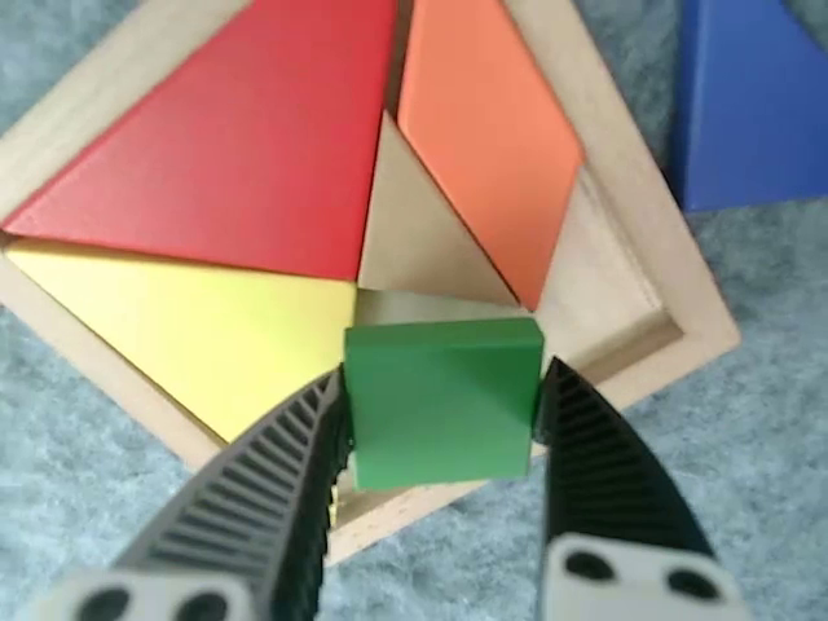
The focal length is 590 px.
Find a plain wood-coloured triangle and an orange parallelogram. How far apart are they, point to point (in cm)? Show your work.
Plain wood-coloured triangle: pixel (421, 220), depth ≈ 11.1 cm
Orange parallelogram: pixel (485, 130), depth ≈ 10.4 cm
Difference in the image plane ≈ 1.9 cm
Depth difference = 11.1 − 10.4 = 0.7 cm
Straight-line distance = √(difference in the image plane² + depth difference²) = √(1.9² + 0.7²) = 2.0 cm
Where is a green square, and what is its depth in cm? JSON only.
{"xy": [443, 403], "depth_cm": 11.1}
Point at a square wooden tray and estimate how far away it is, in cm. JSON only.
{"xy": [647, 214], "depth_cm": 11.2}
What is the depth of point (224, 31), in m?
0.09
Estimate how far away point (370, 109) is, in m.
0.10
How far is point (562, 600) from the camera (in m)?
0.07
